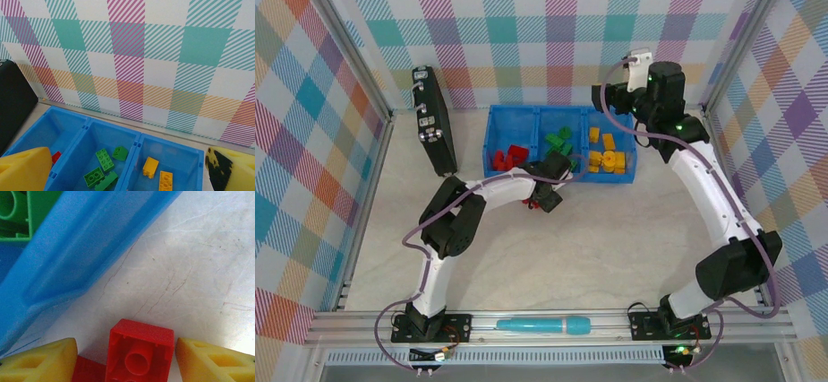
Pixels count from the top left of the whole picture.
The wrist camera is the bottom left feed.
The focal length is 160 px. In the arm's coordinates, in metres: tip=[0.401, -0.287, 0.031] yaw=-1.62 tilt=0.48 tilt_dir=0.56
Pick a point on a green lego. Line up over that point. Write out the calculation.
Green lego: at (35, 214)
Going straight down, the gripper lands at: (126, 346)
Offset right in the picture ≈ -0.025 m
Offset up in the picture ≈ 0.065 m
Picture right, in the arm's axes = (cos(yaw), sin(yaw)) = (cos(-1.62), sin(-1.62)) = (-0.049, -0.999)
Picture up, in the arm's axes = (-sin(yaw), cos(yaw)) = (0.999, -0.049)
Move = offset right × picture right + offset up × picture up = -0.025 × (-0.049, -0.999) + 0.065 × (0.999, -0.049) = (0.066, 0.022) m
New position = tip + move = (0.401, -0.287) + (0.066, 0.022) = (0.467, -0.265) m
Length of the move = √(0.066² + 0.022²) = 0.070 m
Already lined up (within 0.02 m)? 0.070 ≥ 0.02, so no
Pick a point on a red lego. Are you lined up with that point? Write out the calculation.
Red lego: at (141, 350)
Going straight down, the gripper lands at: (126, 346)
Offset right in the picture ≈ 0.011 m
Offset up in the picture ≈ 0.004 m
Picture right, in the arm's axes = (cos(yaw), sin(yaw)) = (cos(-1.62), sin(-1.62)) = (-0.049, -0.999)
Picture up, in the arm's axes = (-sin(yaw), cos(yaw)) = (0.999, -0.049)
Move = offset right × picture right + offset up × picture up = 0.011 × (-0.049, -0.999) + 0.004 × (0.999, -0.049) = (0.003, -0.011) m
New position = tip + move = (0.401, -0.287) + (0.003, -0.011) = (0.404, -0.298) m
Length of the move = √(0.003² + (-0.011)²) = 0.011 m
Lined up (within 0.02 m)? 0.011 < 0.02, so yes
